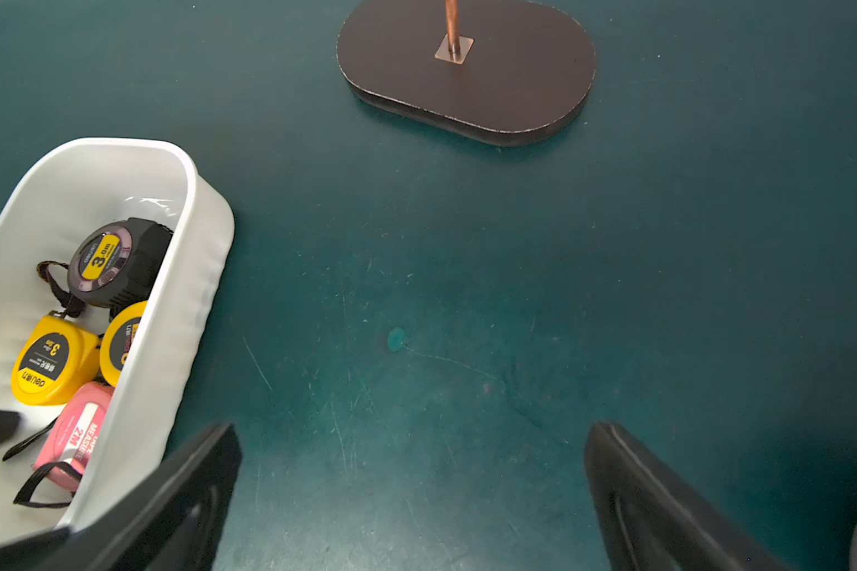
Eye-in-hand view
| distance, fingertips to the black tape measure at (112, 269) (inches) | 10.7 |
